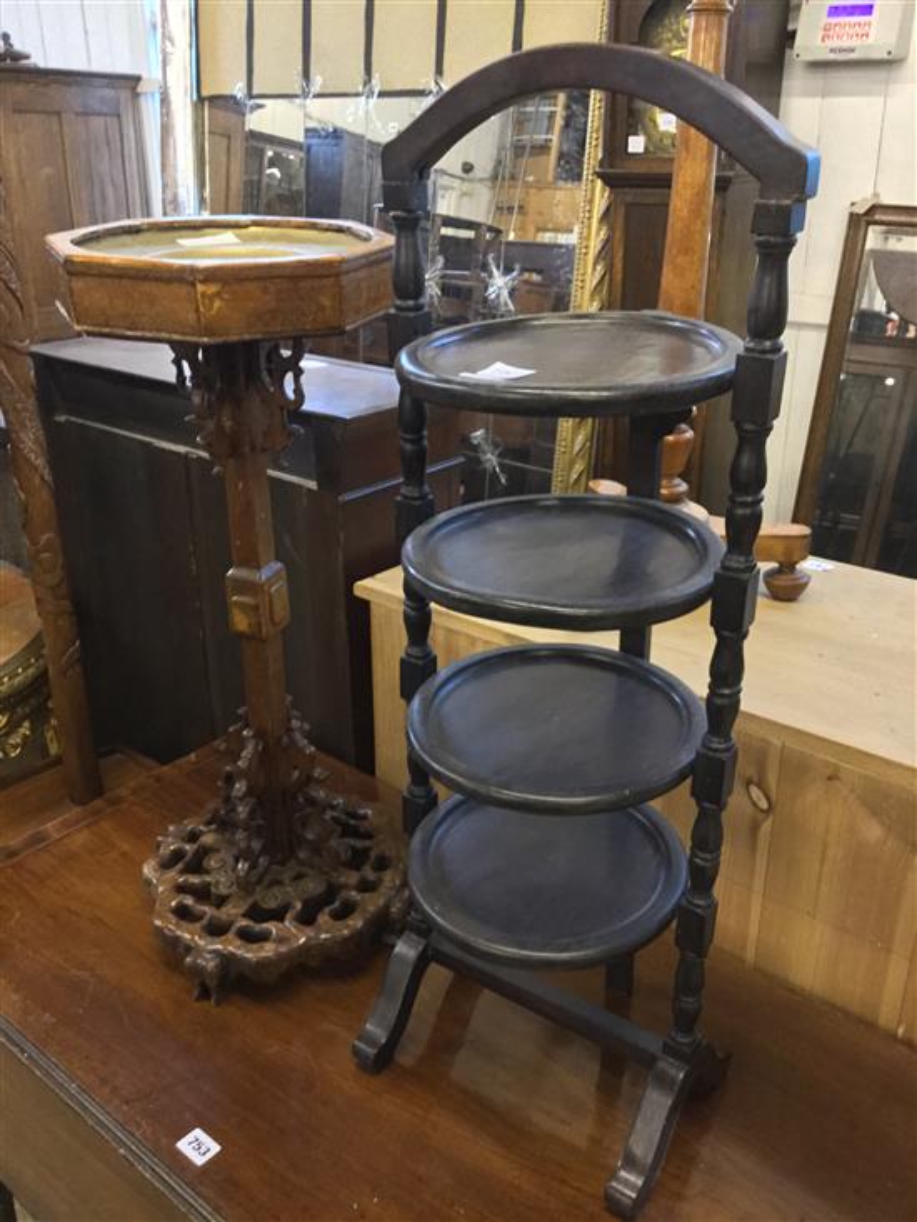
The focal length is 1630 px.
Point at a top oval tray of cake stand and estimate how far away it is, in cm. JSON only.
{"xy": [572, 364], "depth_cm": 125.4}
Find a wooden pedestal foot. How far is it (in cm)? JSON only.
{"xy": [649, 1137], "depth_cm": 134.2}
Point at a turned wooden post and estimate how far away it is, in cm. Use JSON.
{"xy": [734, 611], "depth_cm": 120.5}
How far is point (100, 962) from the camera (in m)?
1.63
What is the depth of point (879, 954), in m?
1.50
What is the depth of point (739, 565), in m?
1.20
